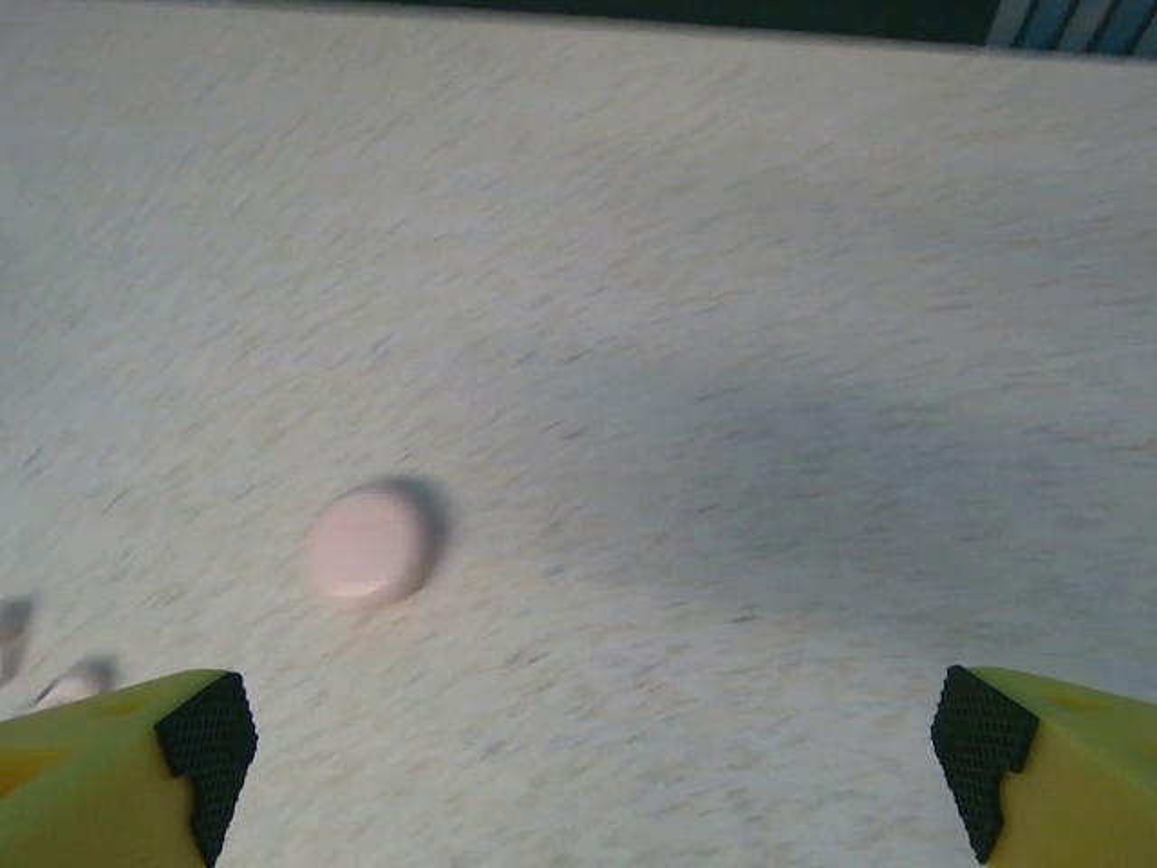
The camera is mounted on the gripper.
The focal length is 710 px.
- the pink case near (369, 543) width across: 5 cm
